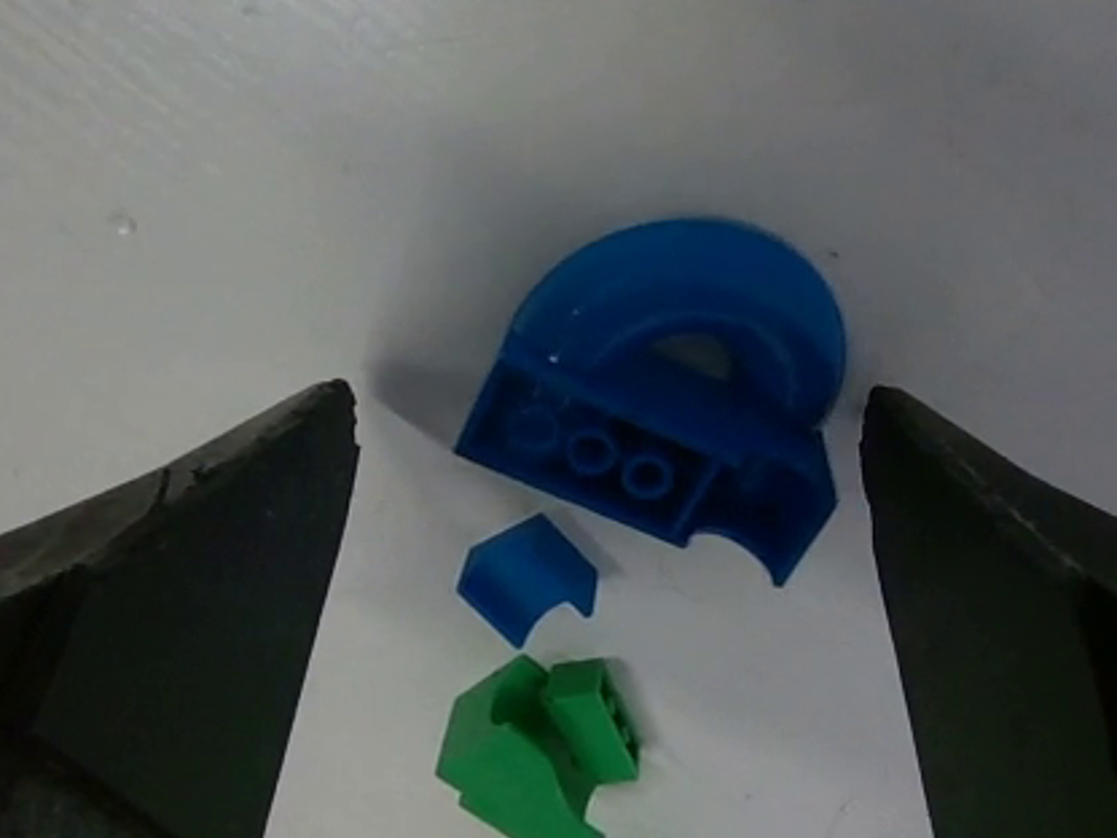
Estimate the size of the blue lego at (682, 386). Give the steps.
Real size ~ 4.3 cm
Endpoints: (627, 522), (748, 226)
Size in pixels = sqrt((748 - 627)**2 + (522 - 226)**2) = 320 px
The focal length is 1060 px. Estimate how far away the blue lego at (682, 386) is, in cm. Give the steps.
Distance = focal length * real size / size in pixels = 1060 * 4.3 / 320 = 14.2 cm
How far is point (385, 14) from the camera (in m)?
0.128
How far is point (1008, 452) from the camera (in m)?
0.153
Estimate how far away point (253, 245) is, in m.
0.147
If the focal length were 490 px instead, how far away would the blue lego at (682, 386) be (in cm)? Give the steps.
Distance = focal length * real size / size in pixels = 490 * 4.3 / 320 = 6.6 cm
